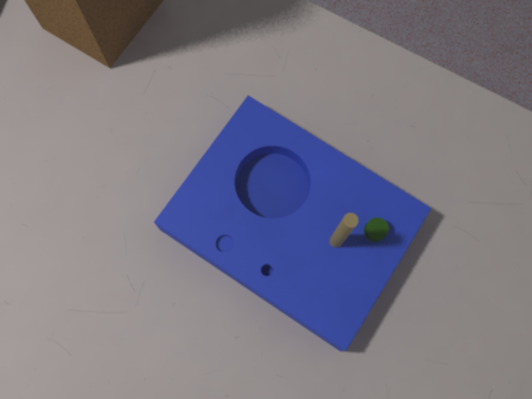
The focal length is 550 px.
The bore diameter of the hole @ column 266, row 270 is 0.8 centimetres.
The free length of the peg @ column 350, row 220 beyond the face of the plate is 5.8 centimetres.
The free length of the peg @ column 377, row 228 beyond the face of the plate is 0.9 centimetres.
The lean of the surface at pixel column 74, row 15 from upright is 0°.
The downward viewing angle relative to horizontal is 74°.
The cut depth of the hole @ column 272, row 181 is 1.5 centimetres.
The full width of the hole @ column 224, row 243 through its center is 1.2 centimetres.
